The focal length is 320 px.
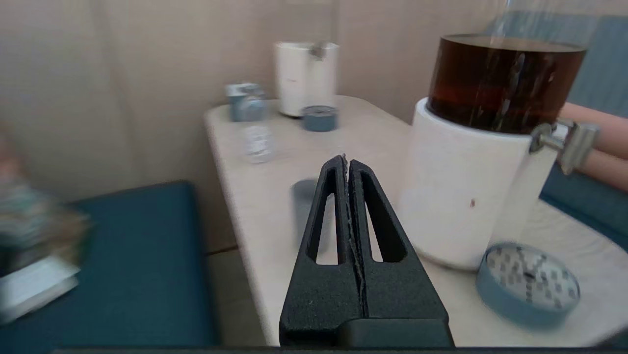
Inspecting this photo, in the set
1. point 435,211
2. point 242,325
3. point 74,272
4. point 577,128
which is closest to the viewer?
point 577,128

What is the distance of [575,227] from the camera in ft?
2.063

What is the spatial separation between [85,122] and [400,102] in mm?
1351

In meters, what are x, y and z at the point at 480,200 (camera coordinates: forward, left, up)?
(0.441, -0.230, -0.028)

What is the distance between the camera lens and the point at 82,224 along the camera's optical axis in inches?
37.58

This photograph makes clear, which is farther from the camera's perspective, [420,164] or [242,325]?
[242,325]

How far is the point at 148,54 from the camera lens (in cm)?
107.9

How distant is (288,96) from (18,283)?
2.922ft

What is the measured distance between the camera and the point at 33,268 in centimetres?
81.5

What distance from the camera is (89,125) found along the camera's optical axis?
43.75 inches

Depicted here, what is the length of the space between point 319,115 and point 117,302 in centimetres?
74.5

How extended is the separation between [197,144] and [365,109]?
0.691 m

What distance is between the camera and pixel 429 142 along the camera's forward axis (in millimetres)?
459

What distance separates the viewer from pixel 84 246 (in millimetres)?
951

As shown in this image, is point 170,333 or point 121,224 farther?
point 121,224

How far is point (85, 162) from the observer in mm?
1168

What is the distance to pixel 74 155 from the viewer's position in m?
1.139

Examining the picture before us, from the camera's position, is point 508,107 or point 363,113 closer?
point 508,107

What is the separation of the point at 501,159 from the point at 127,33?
113.6 cm

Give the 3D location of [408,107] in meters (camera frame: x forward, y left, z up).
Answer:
(1.661, -0.491, 0.380)

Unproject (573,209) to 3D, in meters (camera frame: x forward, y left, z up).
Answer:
(1.235, -1.009, -0.113)

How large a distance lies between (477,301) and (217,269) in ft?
4.126

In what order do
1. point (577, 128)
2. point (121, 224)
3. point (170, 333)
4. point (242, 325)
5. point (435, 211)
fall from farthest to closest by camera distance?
point (242, 325)
point (121, 224)
point (170, 333)
point (435, 211)
point (577, 128)
